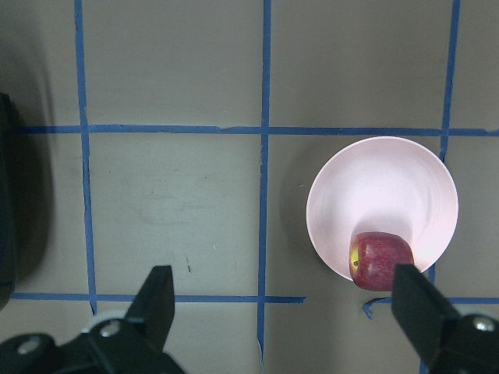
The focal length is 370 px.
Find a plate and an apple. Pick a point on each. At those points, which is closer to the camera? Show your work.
Plate: pixel (385, 183), depth ≈ 49.1 cm
Apple: pixel (376, 251), depth ≈ 43.4 cm
Compare the depths: 43.4 < 49.1
Closer to the camera: apple
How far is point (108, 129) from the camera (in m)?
0.482
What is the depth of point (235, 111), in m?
0.480
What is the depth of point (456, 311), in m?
0.109
